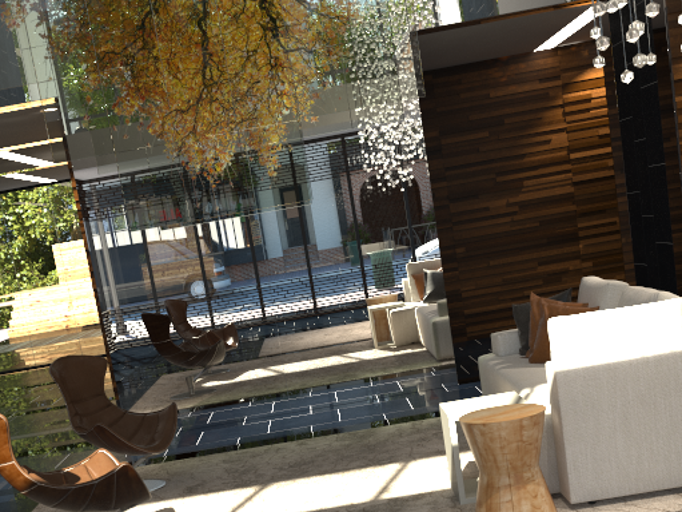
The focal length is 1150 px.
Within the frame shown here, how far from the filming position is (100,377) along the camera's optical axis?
299 inches

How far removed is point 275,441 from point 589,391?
3.54 metres

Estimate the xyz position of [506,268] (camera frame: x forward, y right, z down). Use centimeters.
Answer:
(1250, 175, 15)

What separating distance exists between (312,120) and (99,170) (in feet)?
5.75

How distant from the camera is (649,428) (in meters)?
5.26

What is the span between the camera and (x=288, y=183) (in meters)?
8.59

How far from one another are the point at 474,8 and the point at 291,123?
191cm

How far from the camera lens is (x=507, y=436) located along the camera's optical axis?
16.6 feet

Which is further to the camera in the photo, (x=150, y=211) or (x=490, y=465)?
(x=150, y=211)

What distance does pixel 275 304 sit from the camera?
9524 millimetres

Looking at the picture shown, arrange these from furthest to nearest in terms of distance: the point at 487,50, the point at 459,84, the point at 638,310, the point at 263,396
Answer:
the point at 459,84, the point at 487,50, the point at 263,396, the point at 638,310

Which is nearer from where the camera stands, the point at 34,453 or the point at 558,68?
the point at 34,453

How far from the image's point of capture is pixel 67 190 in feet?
60.7

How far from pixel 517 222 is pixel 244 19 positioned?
488cm

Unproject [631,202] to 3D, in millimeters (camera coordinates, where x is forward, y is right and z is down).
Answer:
(9470, 2286, -388)

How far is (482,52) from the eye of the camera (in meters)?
11.8

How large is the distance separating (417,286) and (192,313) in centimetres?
185

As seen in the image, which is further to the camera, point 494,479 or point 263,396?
point 263,396

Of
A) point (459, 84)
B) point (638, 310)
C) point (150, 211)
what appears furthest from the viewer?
point (459, 84)

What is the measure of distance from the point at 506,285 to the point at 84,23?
5703mm

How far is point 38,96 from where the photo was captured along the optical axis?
9.43 metres

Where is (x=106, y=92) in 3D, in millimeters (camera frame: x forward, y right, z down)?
(8527, -1685, -1138)

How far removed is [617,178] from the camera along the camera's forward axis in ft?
32.2
